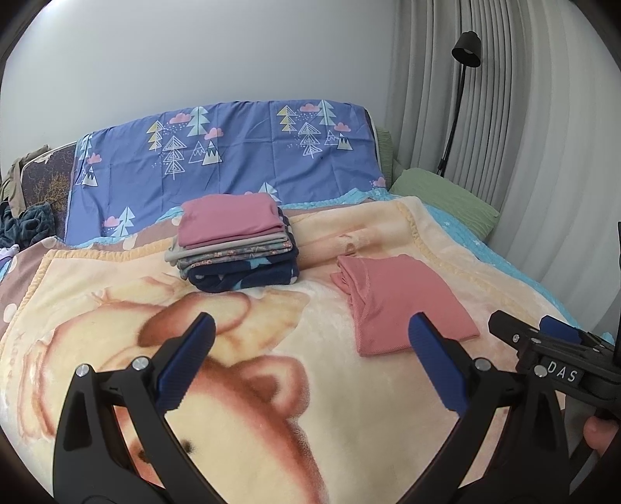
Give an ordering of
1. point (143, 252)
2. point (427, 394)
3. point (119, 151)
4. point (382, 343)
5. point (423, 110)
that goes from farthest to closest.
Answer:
point (423, 110) → point (119, 151) → point (143, 252) → point (382, 343) → point (427, 394)

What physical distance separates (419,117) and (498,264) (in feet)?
3.031

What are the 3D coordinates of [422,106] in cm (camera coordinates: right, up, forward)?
(61.5, 77.2, 104.3)

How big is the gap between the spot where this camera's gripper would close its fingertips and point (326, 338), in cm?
20.8

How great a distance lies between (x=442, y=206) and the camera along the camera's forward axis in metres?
0.862

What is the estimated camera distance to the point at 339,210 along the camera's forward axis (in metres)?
0.650

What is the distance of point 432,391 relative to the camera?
226 mm

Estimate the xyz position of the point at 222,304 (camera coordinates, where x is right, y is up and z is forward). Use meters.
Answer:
(-0.142, -0.094, 0.360)

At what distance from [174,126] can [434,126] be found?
1.262 metres

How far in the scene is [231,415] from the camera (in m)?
0.209

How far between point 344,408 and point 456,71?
1.362 m

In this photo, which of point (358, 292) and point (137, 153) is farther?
point (137, 153)

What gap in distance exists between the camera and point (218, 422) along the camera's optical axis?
0.199 metres

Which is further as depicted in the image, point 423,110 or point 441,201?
point 423,110

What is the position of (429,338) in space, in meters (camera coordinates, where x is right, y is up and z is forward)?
(0.051, -0.039, 0.087)

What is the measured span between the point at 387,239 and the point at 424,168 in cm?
80.8

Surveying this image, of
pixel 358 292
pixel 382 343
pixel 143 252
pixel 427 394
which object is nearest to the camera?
pixel 427 394

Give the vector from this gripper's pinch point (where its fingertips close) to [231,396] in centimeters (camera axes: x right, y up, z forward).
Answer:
(-9.4, -14.2, 10.0)

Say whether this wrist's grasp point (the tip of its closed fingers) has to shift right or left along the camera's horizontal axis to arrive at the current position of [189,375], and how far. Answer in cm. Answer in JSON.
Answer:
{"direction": "left", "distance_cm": 4.8}

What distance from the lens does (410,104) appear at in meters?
1.124

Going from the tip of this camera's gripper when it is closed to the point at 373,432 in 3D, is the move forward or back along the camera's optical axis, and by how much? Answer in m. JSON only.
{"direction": "forward", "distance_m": 0.064}

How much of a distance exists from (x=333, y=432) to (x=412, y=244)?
21.78 inches

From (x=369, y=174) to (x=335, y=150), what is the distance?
0.648 feet

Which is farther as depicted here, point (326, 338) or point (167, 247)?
point (167, 247)

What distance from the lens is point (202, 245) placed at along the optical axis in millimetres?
393

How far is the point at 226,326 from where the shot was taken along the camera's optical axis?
319 millimetres

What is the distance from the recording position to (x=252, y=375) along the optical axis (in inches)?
10.14
